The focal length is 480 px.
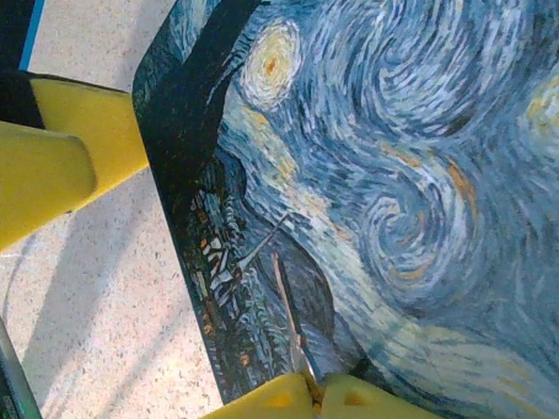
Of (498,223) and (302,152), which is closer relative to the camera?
(498,223)

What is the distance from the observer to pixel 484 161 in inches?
3.09

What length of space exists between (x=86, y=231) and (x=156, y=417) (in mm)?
167

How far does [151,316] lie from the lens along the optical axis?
0.976ft

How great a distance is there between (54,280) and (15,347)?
10.8 cm

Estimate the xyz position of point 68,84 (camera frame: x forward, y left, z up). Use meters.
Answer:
(0.201, 0.085, 0.051)

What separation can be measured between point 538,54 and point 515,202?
2.4 centimetres

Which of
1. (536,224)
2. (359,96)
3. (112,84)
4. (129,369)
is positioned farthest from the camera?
(112,84)

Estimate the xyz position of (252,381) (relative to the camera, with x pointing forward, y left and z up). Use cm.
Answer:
(11.6, 0.6, -4.2)

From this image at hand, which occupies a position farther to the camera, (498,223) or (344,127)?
(344,127)

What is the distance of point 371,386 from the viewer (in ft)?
0.270

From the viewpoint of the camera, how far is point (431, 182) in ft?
0.279

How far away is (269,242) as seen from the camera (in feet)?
0.381

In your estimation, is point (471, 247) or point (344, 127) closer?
point (471, 247)

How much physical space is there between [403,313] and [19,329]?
0.484 m

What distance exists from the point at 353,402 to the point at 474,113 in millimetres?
53

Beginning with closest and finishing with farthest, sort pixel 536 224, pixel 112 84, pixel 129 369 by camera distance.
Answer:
pixel 536 224 → pixel 129 369 → pixel 112 84

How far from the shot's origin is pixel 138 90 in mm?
181

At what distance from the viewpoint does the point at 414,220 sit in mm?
87

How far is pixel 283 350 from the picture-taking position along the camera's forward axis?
0.109 meters

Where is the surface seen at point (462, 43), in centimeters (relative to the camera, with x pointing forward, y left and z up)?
(8.4, -3.3, 3.0)

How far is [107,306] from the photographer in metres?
0.342

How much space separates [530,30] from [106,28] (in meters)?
0.400
